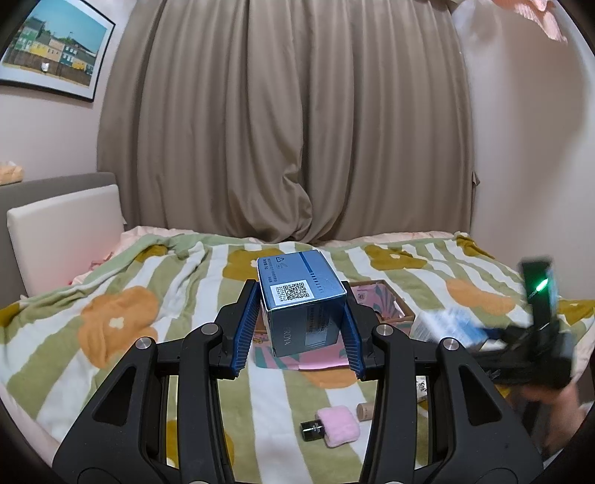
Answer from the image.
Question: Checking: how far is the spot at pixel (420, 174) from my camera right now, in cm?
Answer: Around 115.8 centimeters.

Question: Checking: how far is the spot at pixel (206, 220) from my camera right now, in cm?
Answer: Around 105.6 centimeters.

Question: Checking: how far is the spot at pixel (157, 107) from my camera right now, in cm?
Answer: Around 88.9 centimeters.

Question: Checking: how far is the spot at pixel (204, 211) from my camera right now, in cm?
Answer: Around 104.3 centimeters.

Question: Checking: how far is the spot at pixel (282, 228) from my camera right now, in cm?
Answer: Around 102.6 centimeters.

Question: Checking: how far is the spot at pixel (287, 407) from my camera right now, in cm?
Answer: Around 30.4 centimeters.

